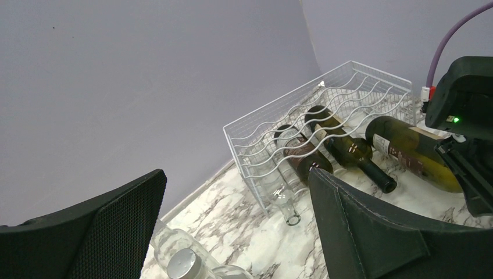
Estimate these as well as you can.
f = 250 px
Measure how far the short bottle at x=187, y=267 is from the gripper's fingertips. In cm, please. 15.4 centimetres.
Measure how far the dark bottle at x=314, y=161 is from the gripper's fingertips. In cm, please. 40.2 centimetres.
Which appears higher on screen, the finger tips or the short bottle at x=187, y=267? The finger tips.
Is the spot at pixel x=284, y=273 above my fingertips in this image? No.
